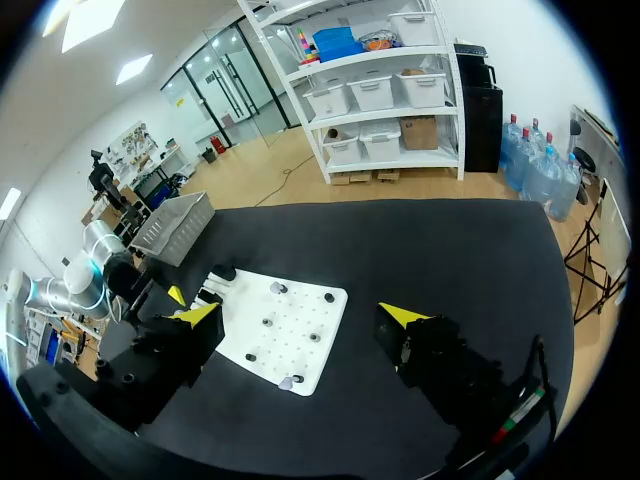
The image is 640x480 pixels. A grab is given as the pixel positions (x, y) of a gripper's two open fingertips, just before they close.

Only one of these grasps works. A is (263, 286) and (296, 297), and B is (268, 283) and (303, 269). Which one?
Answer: A

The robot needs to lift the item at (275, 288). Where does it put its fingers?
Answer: [[266, 285], [295, 294]]

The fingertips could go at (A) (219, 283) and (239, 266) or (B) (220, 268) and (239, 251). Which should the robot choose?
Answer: A

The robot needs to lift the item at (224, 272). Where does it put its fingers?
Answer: [[217, 286], [236, 263]]

